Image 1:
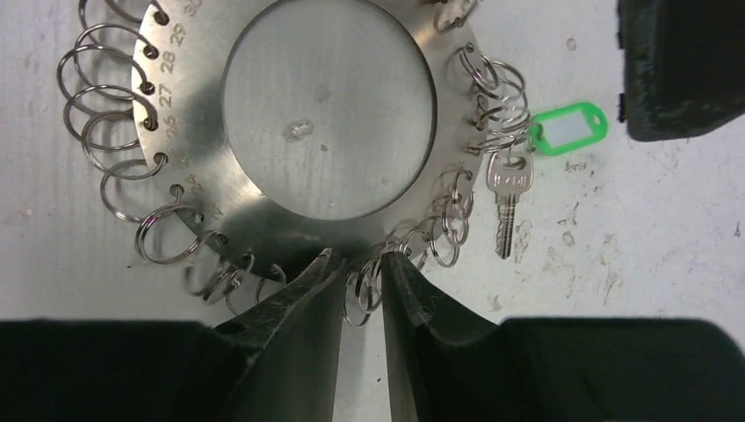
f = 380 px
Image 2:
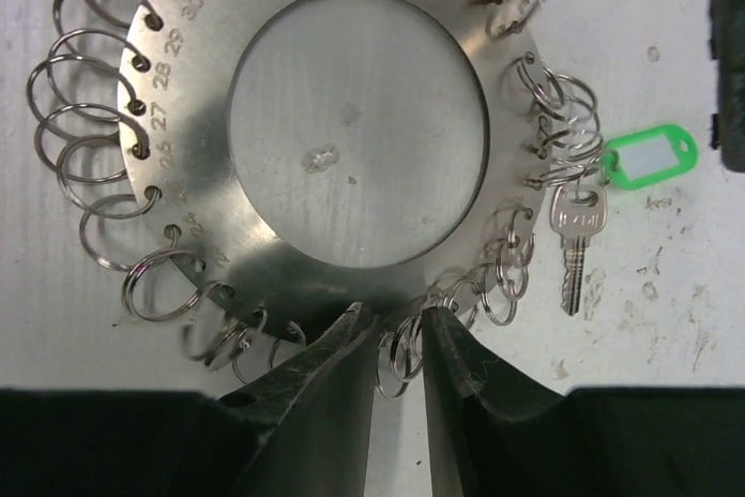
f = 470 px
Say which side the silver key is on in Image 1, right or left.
right
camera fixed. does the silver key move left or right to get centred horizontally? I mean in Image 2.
left
